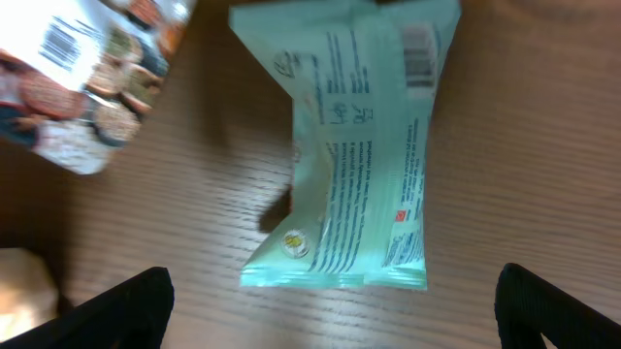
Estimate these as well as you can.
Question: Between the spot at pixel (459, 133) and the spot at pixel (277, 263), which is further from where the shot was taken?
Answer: spot at pixel (459, 133)

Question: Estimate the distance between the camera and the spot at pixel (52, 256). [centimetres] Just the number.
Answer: 16.2

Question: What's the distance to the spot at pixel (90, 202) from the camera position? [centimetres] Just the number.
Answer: 15.4

